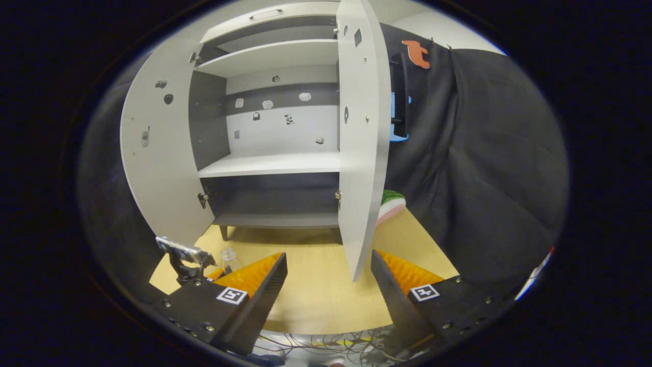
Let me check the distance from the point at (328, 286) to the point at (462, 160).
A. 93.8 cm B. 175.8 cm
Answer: A
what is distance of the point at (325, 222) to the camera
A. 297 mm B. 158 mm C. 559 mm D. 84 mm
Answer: C
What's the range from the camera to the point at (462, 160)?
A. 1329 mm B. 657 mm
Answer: B
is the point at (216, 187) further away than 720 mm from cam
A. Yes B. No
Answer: B
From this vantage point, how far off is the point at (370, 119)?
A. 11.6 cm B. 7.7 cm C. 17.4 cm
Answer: C
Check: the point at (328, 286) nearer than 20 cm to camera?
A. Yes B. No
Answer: B
